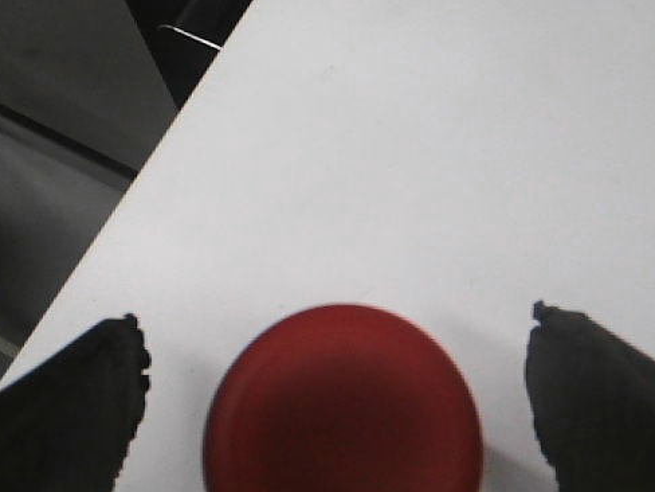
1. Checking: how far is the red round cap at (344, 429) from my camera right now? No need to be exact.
0.09 m
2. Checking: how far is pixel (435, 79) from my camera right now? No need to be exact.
0.20 m
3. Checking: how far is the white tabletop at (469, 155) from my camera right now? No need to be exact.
0.19 m
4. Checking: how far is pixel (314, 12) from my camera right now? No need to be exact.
0.21 m
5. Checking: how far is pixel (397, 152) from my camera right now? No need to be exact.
0.19 m
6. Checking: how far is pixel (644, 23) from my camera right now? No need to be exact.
0.20 m
